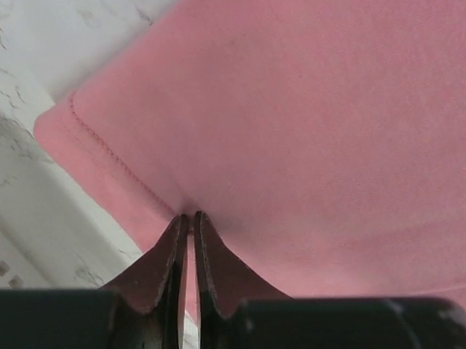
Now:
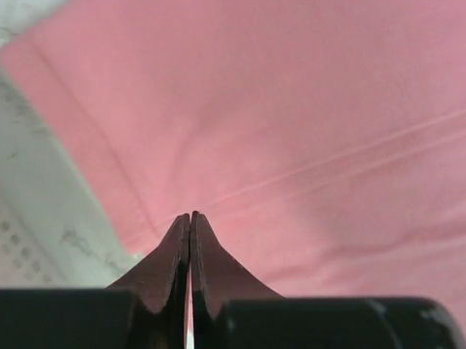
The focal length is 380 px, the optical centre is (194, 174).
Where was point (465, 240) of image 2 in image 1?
out of view
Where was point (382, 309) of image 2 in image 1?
on the gripper
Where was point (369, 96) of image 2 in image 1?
out of view
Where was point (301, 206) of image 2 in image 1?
[382, 252]
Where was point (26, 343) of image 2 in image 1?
on the gripper
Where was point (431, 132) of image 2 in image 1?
out of view
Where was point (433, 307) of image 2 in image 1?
on the gripper
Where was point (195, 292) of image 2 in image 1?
on the gripper
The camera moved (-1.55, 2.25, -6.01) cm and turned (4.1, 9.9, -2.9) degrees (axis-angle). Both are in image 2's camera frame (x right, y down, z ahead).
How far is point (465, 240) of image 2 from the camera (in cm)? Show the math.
In image 1: out of view, so can't triangulate
Depth by eye ≈ 18.3 cm
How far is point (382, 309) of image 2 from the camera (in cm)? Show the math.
In image 1: it moves with the camera, so can't triangulate
Depth by eye ≈ 3.3 cm
